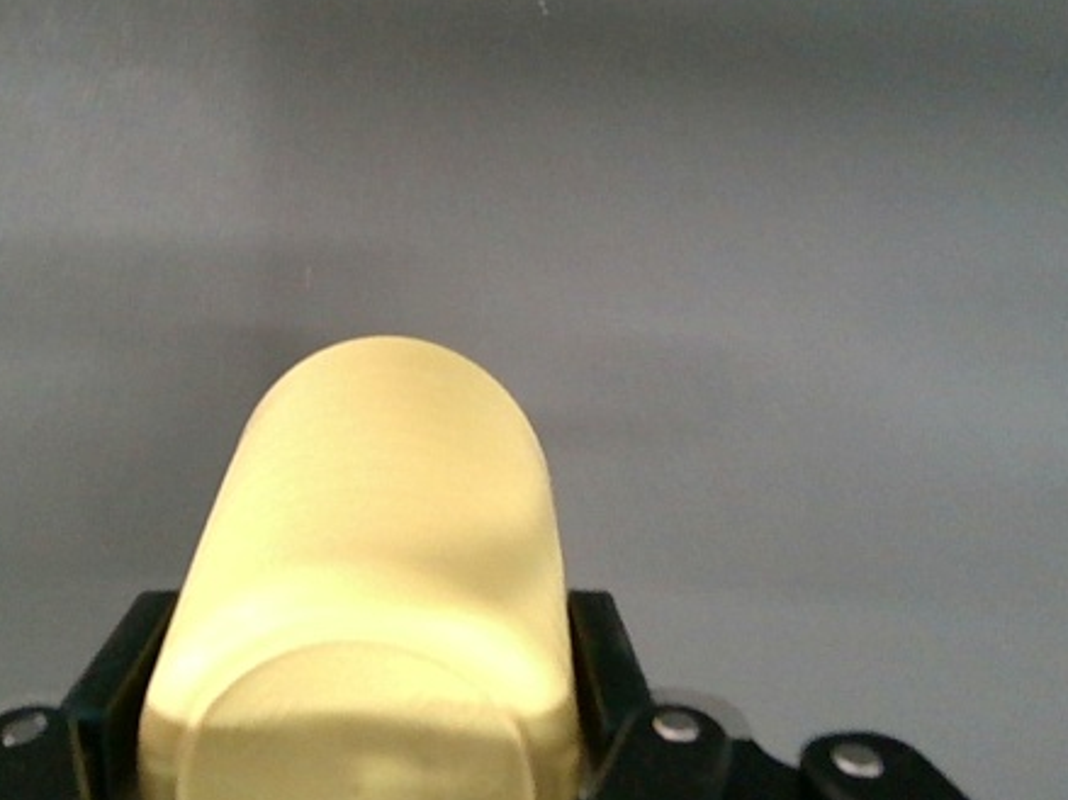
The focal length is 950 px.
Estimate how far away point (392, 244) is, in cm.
30.1
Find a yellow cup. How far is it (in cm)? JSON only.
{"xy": [358, 723], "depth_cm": 11.8}
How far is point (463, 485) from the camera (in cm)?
14.6
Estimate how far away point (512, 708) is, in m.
0.118
